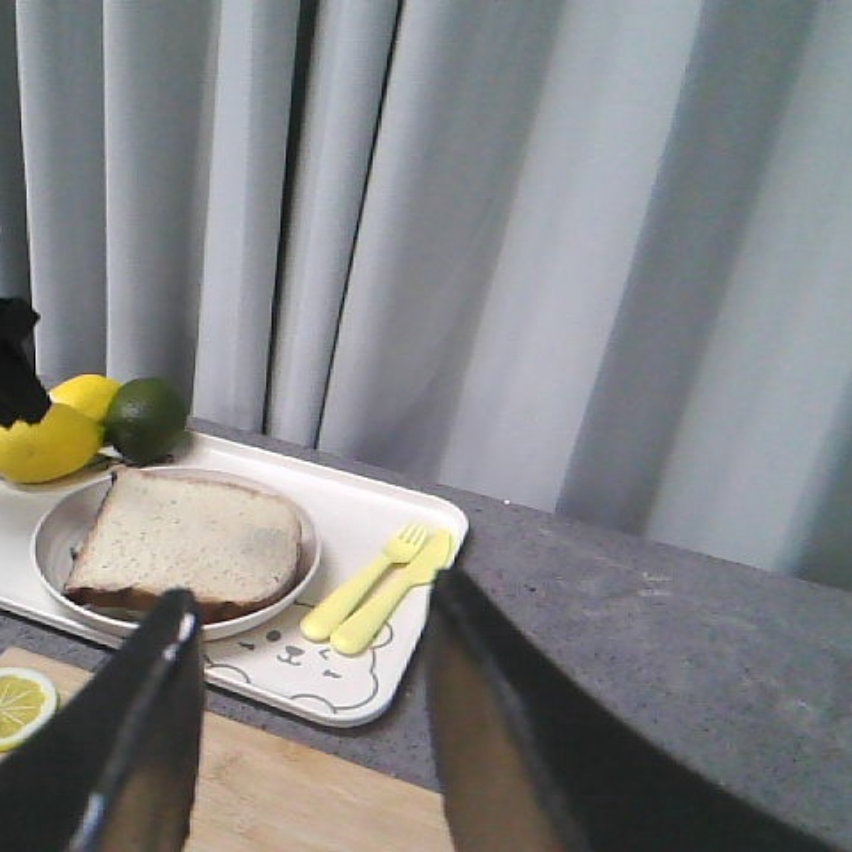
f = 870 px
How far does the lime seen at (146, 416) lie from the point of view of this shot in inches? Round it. 28 inches.
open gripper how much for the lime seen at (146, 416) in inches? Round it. 3 inches.
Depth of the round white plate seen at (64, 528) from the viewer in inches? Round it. 24 inches.
